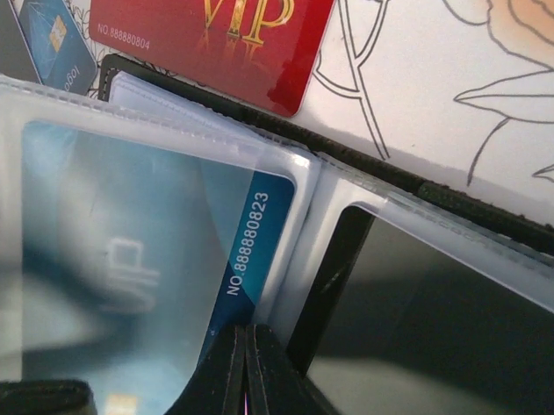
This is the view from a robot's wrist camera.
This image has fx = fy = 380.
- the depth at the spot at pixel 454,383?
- Around 2.6 inches.
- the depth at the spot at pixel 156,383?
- Around 3.8 inches.
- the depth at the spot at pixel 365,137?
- Around 3.0 inches.
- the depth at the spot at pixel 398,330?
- Around 2.8 inches.
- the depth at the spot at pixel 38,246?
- Around 2.9 inches.
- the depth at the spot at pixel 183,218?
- Around 3.0 inches.
